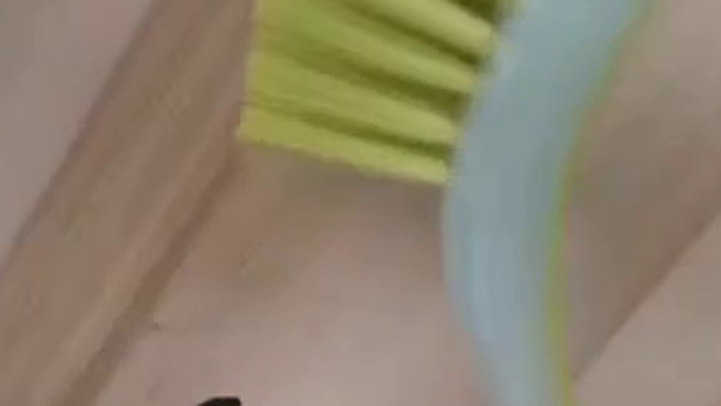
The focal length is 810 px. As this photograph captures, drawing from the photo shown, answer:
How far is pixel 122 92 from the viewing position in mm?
130

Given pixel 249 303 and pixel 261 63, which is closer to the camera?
pixel 261 63

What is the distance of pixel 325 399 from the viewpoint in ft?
0.458

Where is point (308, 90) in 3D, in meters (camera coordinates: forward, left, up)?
(0.113, 0.007, 0.015)

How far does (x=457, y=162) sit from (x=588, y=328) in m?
0.039

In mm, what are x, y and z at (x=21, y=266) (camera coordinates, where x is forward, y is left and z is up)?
(137, 55, -11)

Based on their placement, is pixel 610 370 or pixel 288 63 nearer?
pixel 288 63

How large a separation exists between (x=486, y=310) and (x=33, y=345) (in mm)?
77

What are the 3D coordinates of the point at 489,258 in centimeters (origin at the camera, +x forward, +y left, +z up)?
(12.9, -2.1, -0.9)

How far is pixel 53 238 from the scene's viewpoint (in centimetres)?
13.6

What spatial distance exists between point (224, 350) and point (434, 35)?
0.209 feet

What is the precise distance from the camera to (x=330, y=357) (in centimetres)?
13.8

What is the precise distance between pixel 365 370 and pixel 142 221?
4.4 cm

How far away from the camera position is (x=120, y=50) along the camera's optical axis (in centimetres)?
12.9

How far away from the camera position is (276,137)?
0.114 metres

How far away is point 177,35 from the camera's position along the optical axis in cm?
12.8

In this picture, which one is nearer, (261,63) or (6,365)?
(261,63)

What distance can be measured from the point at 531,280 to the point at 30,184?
82 mm

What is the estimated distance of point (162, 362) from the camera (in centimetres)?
14.0

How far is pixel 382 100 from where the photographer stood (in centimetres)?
11.6

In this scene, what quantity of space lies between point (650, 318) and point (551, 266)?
0.80 inches
